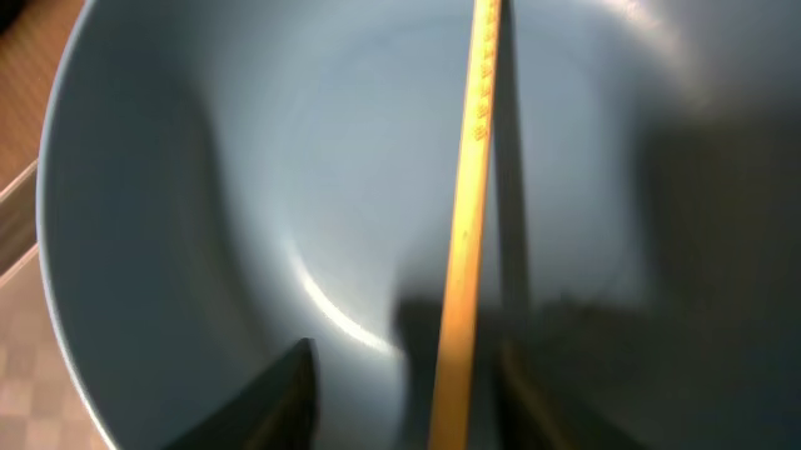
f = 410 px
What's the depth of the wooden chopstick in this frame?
approximately 88mm
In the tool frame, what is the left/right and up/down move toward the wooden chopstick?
13mm right, 13mm up
